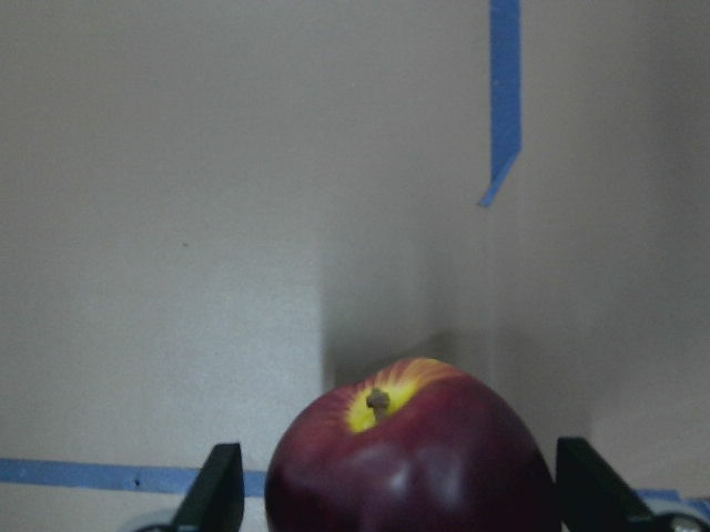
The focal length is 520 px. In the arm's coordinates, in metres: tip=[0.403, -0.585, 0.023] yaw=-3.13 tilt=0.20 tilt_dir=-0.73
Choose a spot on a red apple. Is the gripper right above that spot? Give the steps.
Red apple: pixel (415, 448)
Spot straight below the gripper: (395, 451)
Error right in the image ≈ 0.008 m
Error up in the image ≈ 0.012 m
Image right, in the arm's axes = (cos(yaw), sin(yaw)) = (cos(-3.13), sin(-3.13)) = (-1.000, -0.012)
Image up, in the arm's axes = (-sin(yaw), cos(yaw)) = (0.012, -1.000)
Move = error right · image right + error up · image up = 0.008 · (-1.000, -0.012) + 0.012 · (0.012, -1.000) = (-0.008, -0.012) m
Target = tip + move = (0.403, -0.585) + (-0.008, -0.012) = (0.395, -0.597) m
Length of the move = √((-0.008)² + (-0.012)²) = 0.014 m
Lined up (within 0.02 m)? 0.014 < 0.02, so yes
